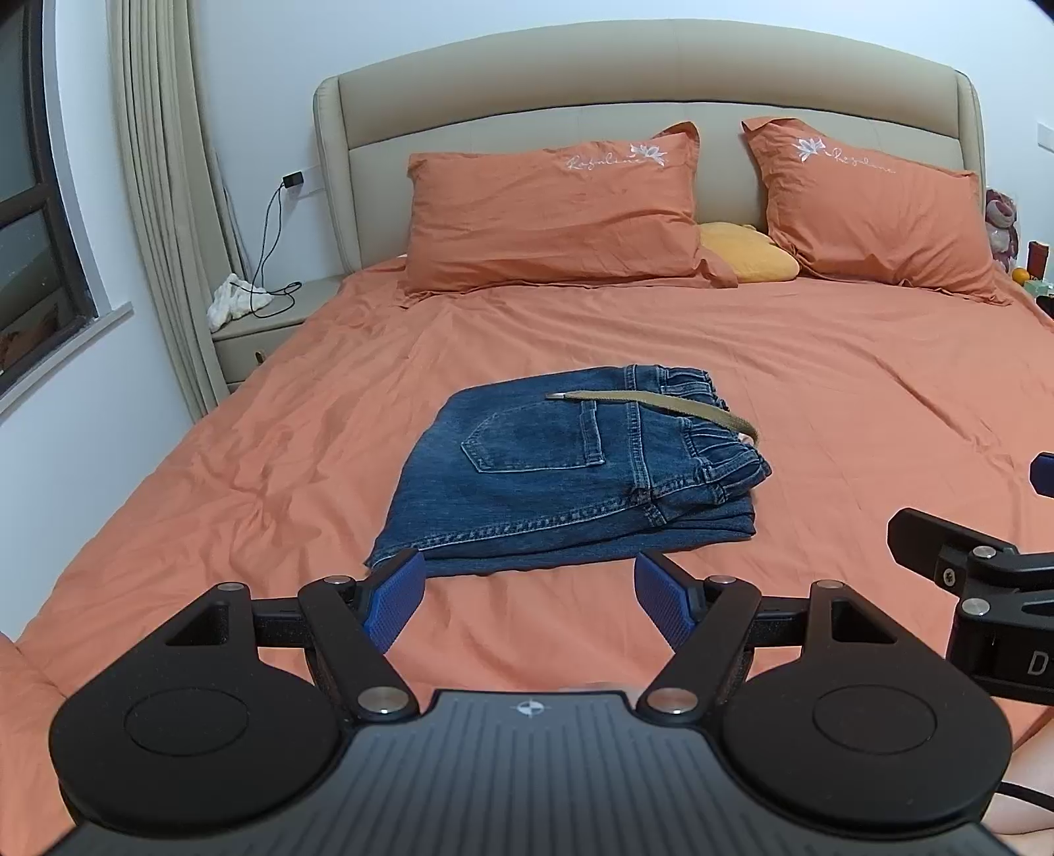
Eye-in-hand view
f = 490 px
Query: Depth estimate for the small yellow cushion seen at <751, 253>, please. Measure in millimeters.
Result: 883 mm
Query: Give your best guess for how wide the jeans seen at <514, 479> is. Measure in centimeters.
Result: 32.1 cm
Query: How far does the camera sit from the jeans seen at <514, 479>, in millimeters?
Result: 414 mm
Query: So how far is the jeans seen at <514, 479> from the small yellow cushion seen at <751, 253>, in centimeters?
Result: 78.6 cm
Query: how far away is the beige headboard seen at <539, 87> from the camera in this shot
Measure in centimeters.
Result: 99.4 cm
